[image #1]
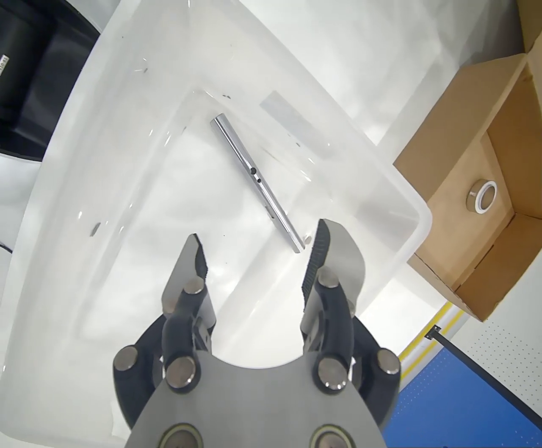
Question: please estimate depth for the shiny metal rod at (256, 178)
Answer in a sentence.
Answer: It's roughly 19.9 cm from the lens.

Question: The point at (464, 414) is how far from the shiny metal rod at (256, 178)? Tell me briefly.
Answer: Just about 222.3 cm.

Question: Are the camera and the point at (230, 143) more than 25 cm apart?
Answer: Nope.

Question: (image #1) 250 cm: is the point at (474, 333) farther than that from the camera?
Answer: Nope.

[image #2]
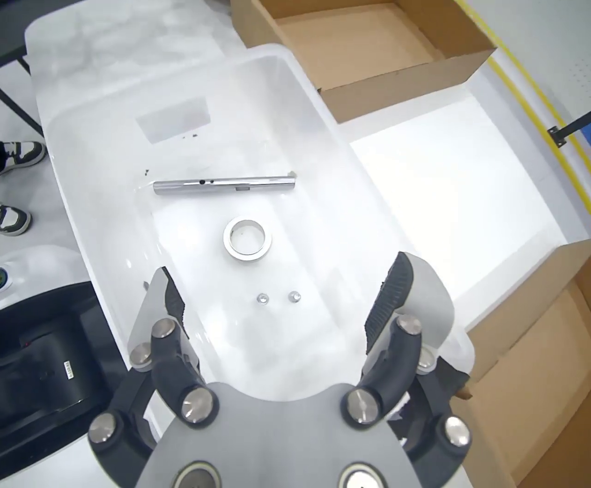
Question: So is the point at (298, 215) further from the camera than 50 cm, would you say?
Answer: Nope.

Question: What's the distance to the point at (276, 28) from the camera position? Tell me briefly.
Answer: 22.0 cm.

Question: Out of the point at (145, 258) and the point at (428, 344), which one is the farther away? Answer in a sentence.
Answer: The point at (145, 258) is further away.

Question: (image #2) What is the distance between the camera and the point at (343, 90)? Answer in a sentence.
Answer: It's roughly 24.0 cm from the lens.

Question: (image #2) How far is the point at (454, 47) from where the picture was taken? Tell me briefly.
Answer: Roughly 31.6 cm from the viewpoint.

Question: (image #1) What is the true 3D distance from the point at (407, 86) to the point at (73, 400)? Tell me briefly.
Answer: Straight line: 53.6 cm.

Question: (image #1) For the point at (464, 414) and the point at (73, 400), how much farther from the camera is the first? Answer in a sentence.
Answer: It's 101.2 cm farther away.

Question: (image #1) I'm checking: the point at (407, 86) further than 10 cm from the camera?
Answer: Yep.

